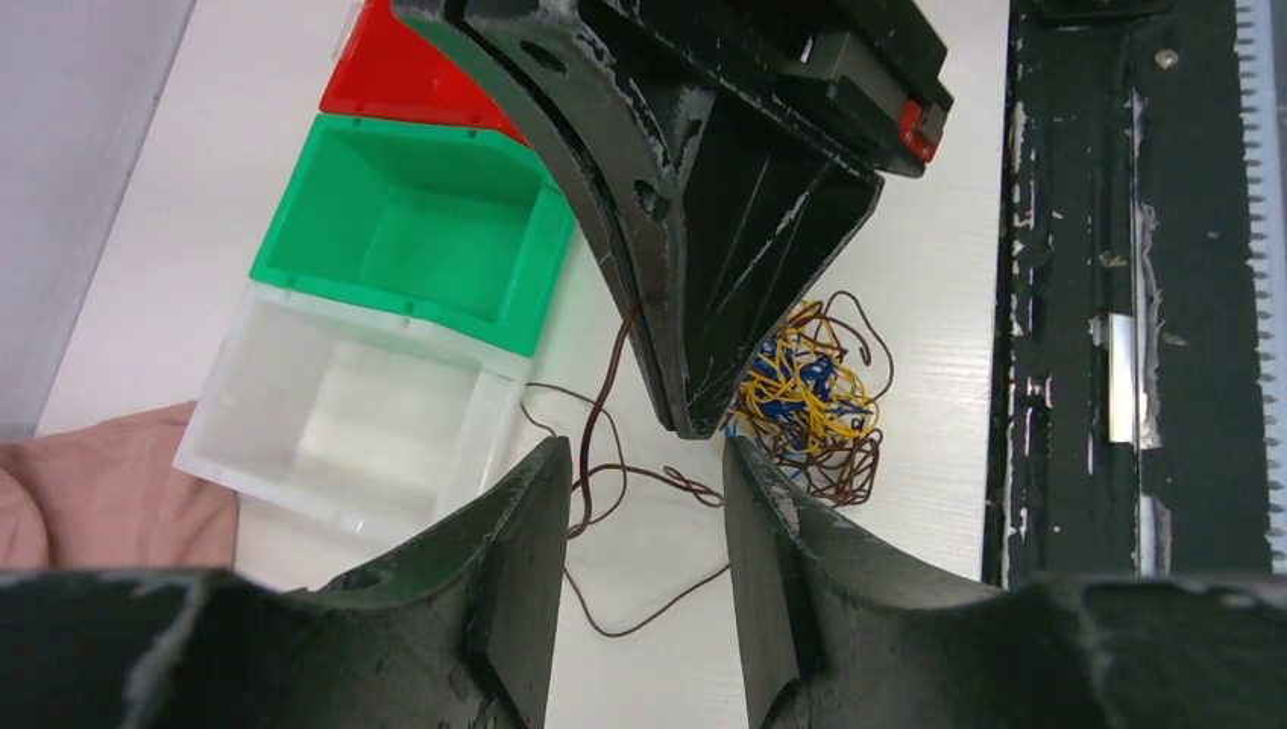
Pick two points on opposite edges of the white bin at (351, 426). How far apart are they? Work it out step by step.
Real span ≈ 11.8 cm
Opposite edges: (319, 518), (393, 315)
Apparent span = √((393 - 319)² + (518 - 315)²) = 216 px
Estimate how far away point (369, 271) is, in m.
0.48
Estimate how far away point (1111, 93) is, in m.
0.38
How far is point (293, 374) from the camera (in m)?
0.44
